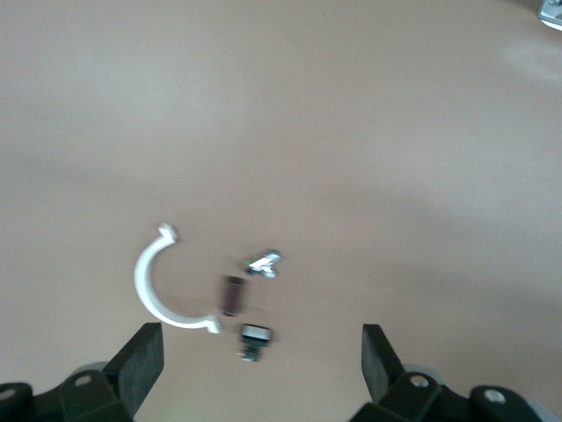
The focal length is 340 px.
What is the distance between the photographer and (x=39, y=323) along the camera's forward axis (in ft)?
1.966

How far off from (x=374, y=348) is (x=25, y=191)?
2.062ft

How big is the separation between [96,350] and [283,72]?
0.579m

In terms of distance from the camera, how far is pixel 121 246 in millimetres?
570

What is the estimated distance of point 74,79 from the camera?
51.6 centimetres

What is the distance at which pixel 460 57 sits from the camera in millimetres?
508

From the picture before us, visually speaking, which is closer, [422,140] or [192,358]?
[422,140]

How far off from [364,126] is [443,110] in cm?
12.3

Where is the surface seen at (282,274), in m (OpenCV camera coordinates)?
(-0.003, 0.102, 0.579)

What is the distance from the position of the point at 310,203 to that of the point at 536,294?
427 millimetres

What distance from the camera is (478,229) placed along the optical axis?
562 mm

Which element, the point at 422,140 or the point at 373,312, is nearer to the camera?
the point at 422,140

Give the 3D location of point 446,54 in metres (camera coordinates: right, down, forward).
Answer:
(0.245, -0.242, 0.508)

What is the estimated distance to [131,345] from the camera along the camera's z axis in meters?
0.129

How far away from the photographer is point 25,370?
2.028 ft

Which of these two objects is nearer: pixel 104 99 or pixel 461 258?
pixel 104 99

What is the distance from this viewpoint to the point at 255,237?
56.6 cm

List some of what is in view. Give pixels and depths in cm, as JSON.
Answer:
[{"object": "clip", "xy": [142, 282], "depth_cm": 56.6}]
